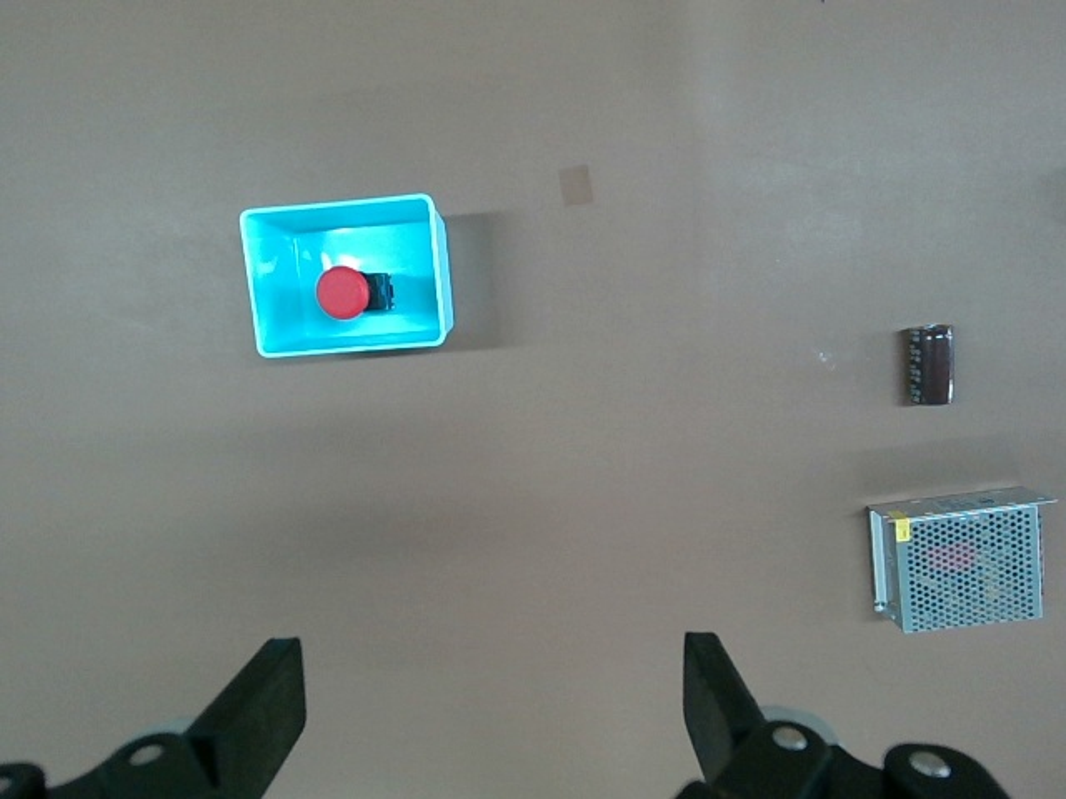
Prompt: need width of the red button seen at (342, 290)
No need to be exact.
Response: 4 centimeters

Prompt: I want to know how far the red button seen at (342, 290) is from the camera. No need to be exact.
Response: 46 centimeters

